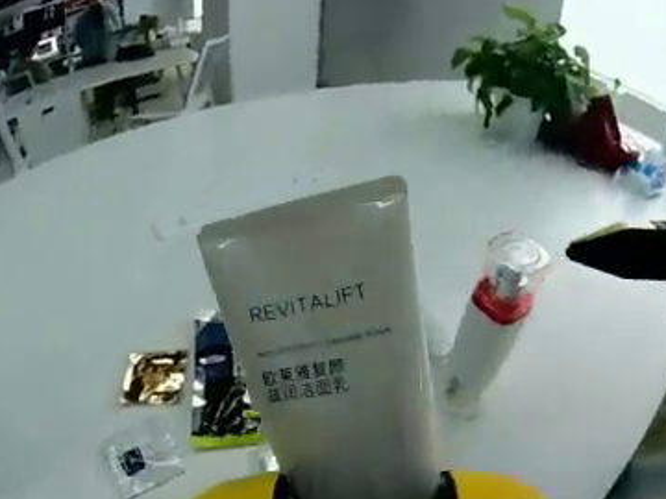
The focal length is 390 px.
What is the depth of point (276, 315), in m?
0.08
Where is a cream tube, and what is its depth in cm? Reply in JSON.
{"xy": [309, 274], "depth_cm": 7.7}
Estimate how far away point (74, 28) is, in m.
2.51
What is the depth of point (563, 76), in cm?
71.0
